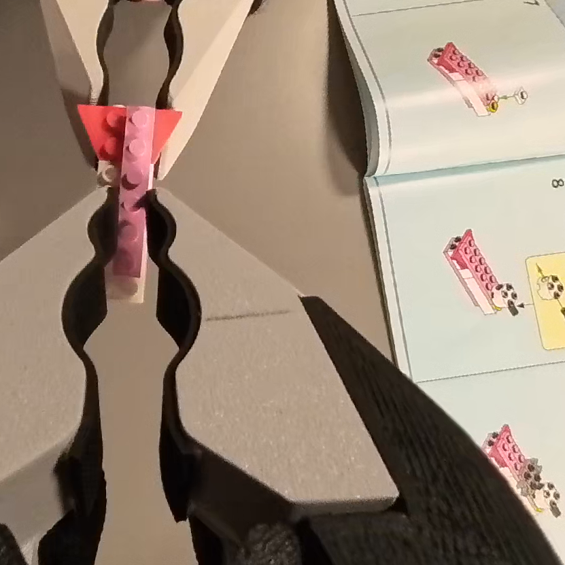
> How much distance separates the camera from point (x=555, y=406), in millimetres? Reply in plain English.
Point (x=555, y=406) appears at a camera distance of 315 mm.
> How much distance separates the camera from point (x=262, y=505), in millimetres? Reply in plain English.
Point (x=262, y=505) appears at a camera distance of 69 mm.
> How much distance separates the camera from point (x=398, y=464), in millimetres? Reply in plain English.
Point (x=398, y=464) appears at a camera distance of 76 mm.
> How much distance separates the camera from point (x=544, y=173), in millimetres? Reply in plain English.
Point (x=544, y=173) appears at a camera distance of 319 mm.
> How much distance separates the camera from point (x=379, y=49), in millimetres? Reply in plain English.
Point (x=379, y=49) appears at a camera distance of 283 mm.
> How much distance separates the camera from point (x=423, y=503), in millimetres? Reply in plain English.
Point (x=423, y=503) appears at a camera distance of 72 mm.
